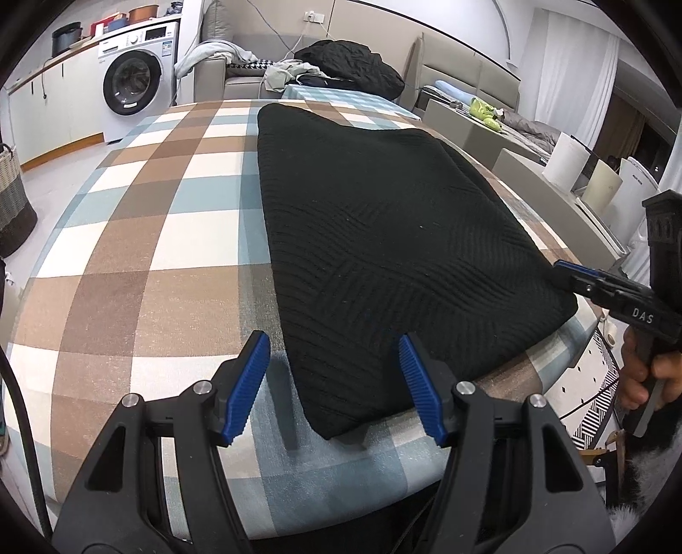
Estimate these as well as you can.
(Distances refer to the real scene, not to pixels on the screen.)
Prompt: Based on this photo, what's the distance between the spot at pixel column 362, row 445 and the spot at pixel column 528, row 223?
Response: About 42.6 cm.

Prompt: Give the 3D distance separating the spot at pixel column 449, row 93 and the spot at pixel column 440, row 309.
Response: About 310.7 cm.

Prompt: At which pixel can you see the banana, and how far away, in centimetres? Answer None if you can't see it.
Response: None

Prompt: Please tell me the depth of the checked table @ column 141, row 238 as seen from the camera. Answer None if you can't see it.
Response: About 16.1 cm.

